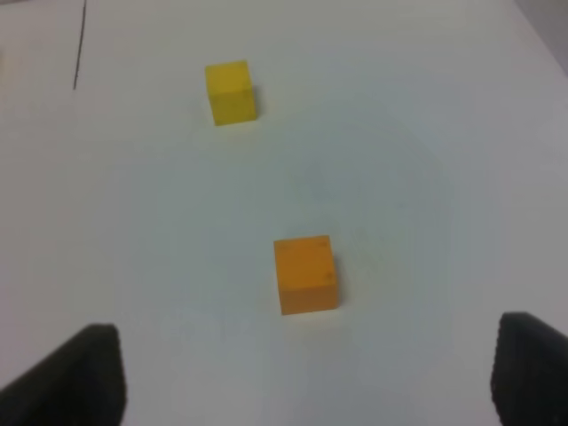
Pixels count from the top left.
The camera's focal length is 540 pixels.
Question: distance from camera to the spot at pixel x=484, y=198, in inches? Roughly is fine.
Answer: Depth: 17 in.

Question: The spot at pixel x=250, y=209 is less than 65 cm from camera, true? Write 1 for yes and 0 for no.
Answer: 1

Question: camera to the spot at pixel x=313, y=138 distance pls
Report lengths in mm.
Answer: Approximately 488 mm.

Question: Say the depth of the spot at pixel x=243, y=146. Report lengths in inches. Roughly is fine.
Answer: That's 19 in.

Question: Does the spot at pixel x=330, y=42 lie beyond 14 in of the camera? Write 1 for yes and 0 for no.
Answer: 1

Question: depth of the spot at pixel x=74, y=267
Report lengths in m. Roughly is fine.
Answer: Approximately 0.41 m.

